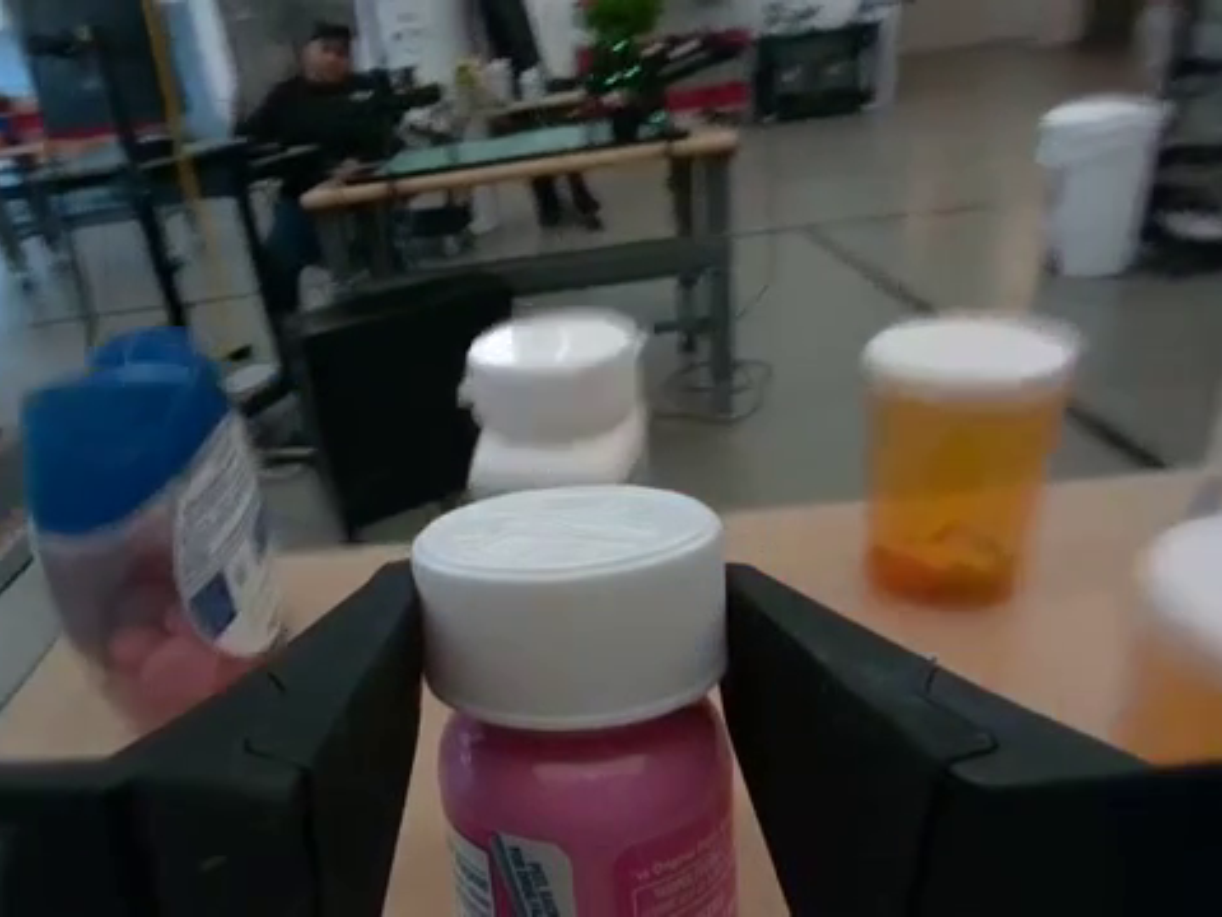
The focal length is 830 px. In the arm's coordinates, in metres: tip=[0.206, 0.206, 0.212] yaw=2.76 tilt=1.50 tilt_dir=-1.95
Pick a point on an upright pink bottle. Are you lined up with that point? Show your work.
Upright pink bottle: at (574, 742)
Where the gripper would land if it went straight down: (573, 609)
Error right in the picture ≈ -0.002 m
Error up in the picture ≈ -0.025 m
Picture right, in the arm's axes = (cos(yaw), sin(yaw)) = (cos(2.76), sin(2.76)) = (-0.928, 0.372)
Picture up, in the arm's axes = (-sin(yaw), cos(yaw)) = (-0.372, -0.928)
Move = error right × picture right + error up × picture up = -0.002 × (-0.928, 0.372) + (-0.025) × (-0.372, -0.928) = (0.011, 0.022) m
New position = tip + move = (0.206, 0.206) + (0.011, 0.022) = (0.217, 0.228) m
Distance to move = √(0.011² + 0.022²) = 0.025 m
Lined up (within 0.02 m)? 0.025 ≥ 0.02, so no
